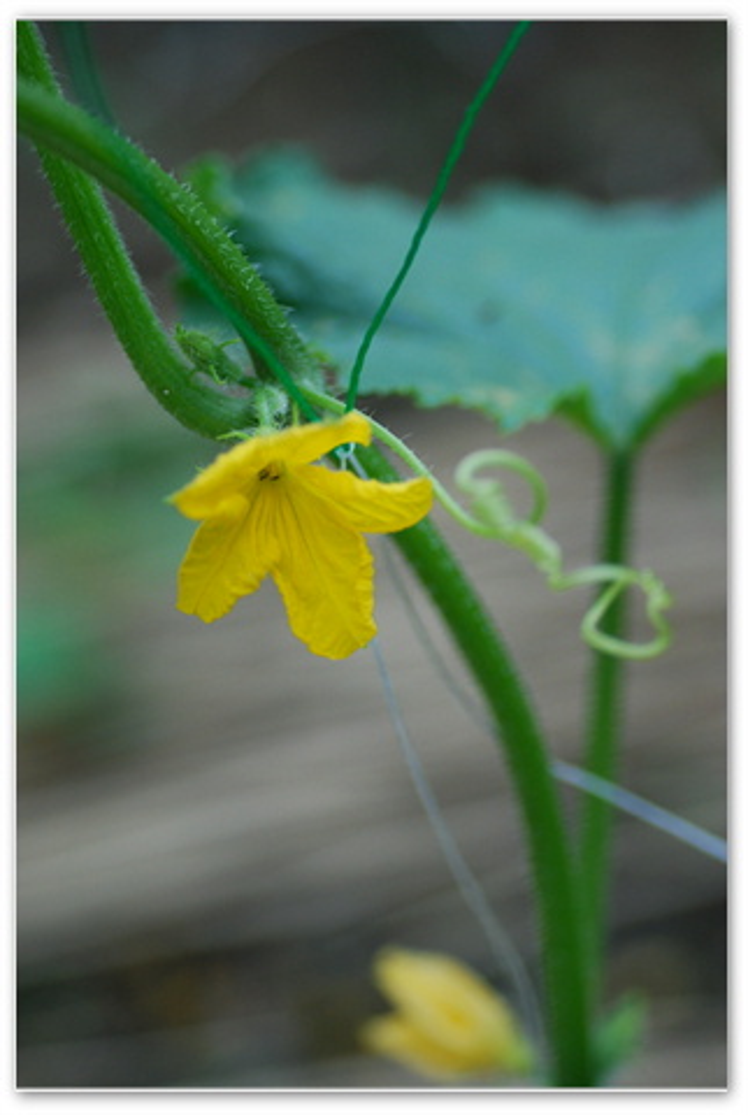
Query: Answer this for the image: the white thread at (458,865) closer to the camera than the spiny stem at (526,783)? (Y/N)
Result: N.
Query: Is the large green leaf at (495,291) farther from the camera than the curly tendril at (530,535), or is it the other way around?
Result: large green leaf
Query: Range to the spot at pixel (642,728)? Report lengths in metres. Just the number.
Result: 0.652
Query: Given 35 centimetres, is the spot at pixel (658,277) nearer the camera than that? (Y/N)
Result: N.
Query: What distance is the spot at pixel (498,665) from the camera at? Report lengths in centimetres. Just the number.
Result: 35.6
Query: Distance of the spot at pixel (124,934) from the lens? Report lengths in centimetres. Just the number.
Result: 60.3
